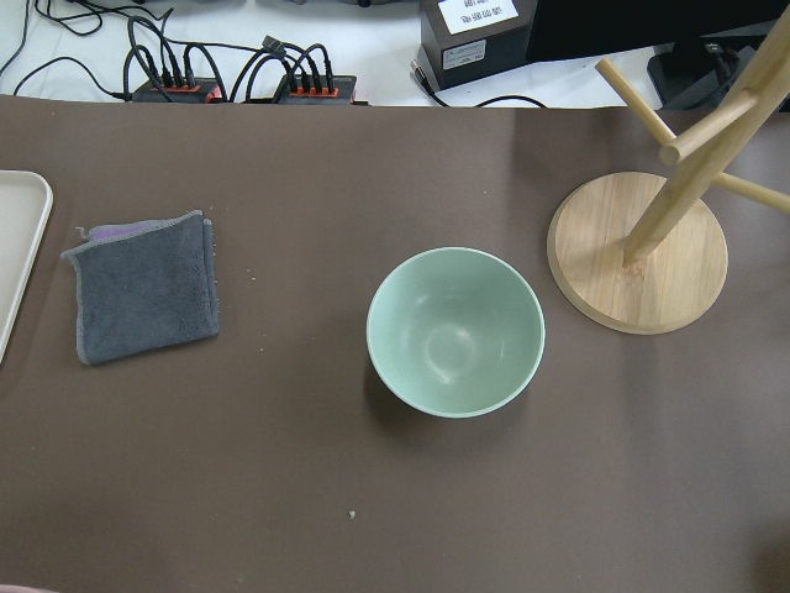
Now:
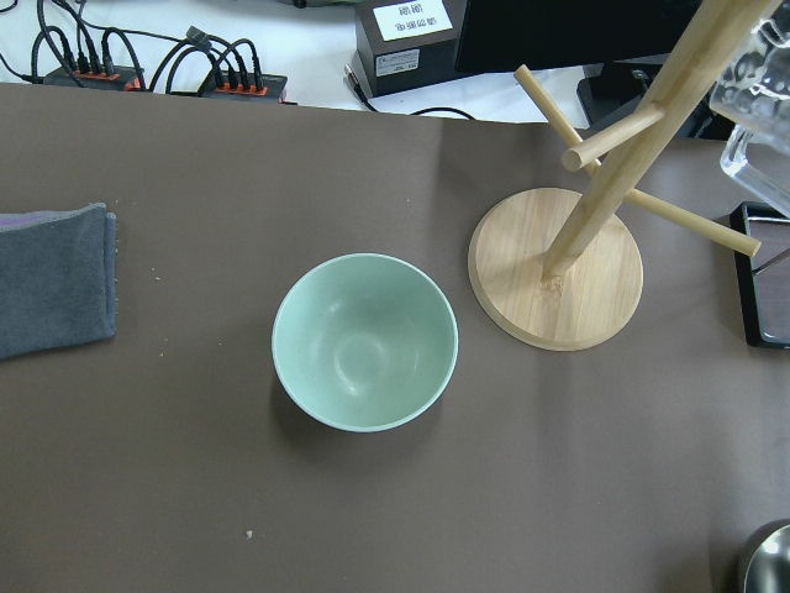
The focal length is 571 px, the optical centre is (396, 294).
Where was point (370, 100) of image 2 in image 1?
[438, 93]
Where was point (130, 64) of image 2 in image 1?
[210, 75]
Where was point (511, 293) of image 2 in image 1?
[593, 279]
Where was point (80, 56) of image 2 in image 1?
[164, 71]
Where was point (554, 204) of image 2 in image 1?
[633, 188]
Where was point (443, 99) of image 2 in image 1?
[510, 87]
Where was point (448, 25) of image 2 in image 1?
[514, 13]
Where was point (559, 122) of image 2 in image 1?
[645, 113]
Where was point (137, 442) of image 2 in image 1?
[245, 431]
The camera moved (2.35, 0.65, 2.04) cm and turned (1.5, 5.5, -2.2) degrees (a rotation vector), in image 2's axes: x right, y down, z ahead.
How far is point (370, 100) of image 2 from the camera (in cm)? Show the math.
Match in image 1: (438, 93)
Lens distortion: small
With the camera's turn undone = (438, 93) rotated by (-1.5, -5.5, 2.2) degrees = (390, 111)
Shift in x = 390 - 370 = 20 px
Pixels from centre = 390 - 396 = -6 px
Depth = (focal length * move right - pixels from centre * move ahead) / shift = (571 * 2.35 - (-6) * 2.04) / 20 = (1341.85 - (-12.24)) / 20 = 1354.09 / 20 = 67.7 cm
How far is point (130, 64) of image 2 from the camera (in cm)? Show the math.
Match in image 1: (210, 75)
Lens distortion: small
With the camera's turn undone = (210, 75) rotated by (-1.5, -5.5, 2.2) degrees = (158, 76)
Shift in x = 158 - 130 = 28 px
Pixels from centre = 158 - 396 = -238 px
Depth = (focal length * move right - pixels from centre * move ahead) / shift = (571 * 2.35 - (-238) * 2.04) / 28 = (1341.85 - (-485.52)) / 28 = 1827.37 / 28 = 65.3 cm
